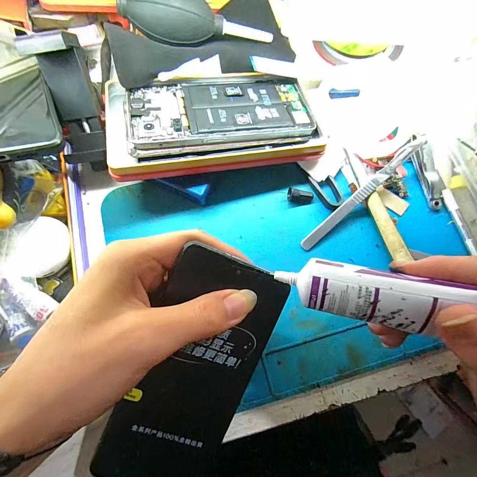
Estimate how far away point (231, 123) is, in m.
0.225
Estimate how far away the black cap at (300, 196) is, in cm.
23.7
